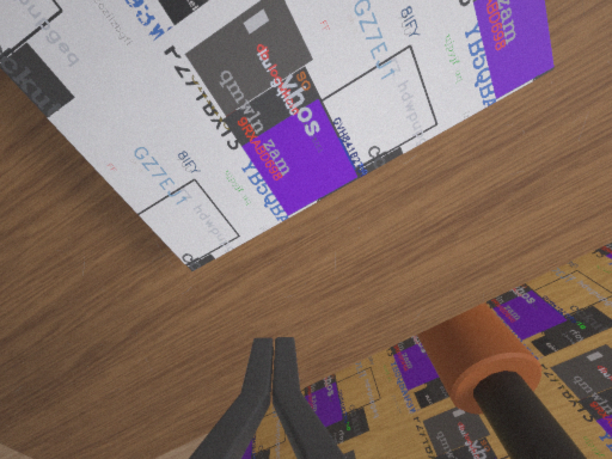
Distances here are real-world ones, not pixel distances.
### Please compute the straight-line distance between the spot at (325, 49) and the spot at (81, 293). Tell me briefly.
roughly 9.5 in

### Give the range difference of the spot at (442, 456) relative to the book at (259, 95). Answer in a sentence.
I'd say 10.4 in.

### In this image, is the spot at (325, 49) over 2 in away from the camera? Answer yes or no.
yes

### Range to the spot at (81, 293)? Tell me briefly.
9.0 in, roughly.

### Tell me the distance from the viewpoint to the spot at (452, 1). Answer in a sentence.
The camera is 5.3 in from the spot at (452, 1).

